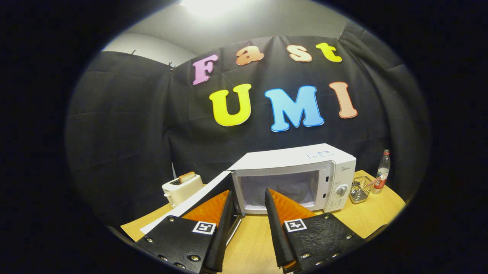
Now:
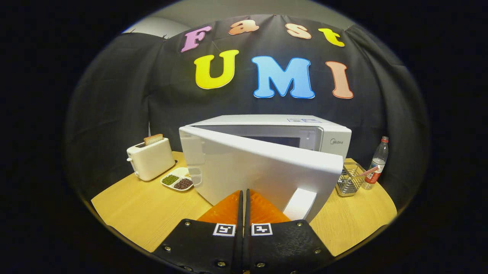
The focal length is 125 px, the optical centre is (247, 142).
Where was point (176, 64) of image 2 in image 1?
[191, 99]
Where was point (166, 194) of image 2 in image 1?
hidden
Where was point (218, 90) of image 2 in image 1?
[238, 126]
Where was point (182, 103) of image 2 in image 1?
[204, 139]
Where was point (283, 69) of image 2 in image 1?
[294, 100]
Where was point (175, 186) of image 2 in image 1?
hidden
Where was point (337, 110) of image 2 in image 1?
[345, 130]
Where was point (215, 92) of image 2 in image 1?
[235, 128]
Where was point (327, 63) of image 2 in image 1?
[330, 85]
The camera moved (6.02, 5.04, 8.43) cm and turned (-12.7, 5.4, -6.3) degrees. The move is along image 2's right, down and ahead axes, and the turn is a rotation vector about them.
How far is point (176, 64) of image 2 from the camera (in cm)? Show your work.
Match in image 1: (191, 99)
Lens distortion: too large to triangulate
Depth ≈ 62.9 cm
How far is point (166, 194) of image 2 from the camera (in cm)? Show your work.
Match in image 1: hidden, so can't triangulate
Depth ≈ 33.8 cm
